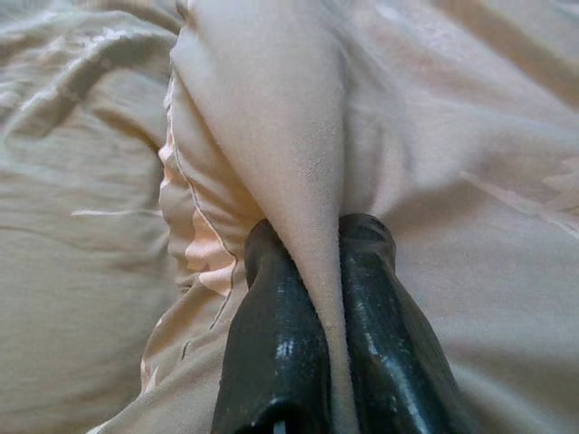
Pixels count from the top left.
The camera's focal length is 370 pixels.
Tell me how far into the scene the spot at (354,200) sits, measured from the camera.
10.2 centimetres
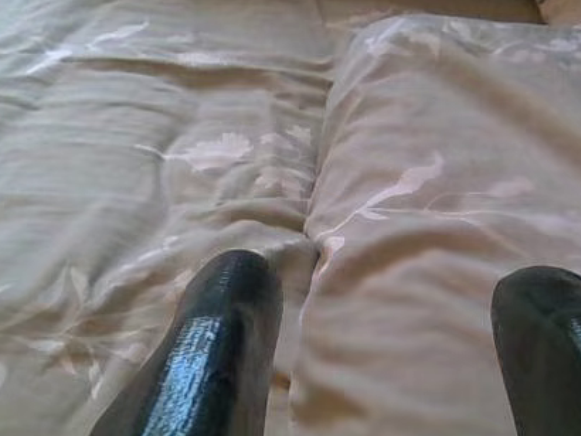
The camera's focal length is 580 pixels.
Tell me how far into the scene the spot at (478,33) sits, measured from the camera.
49.0 centimetres
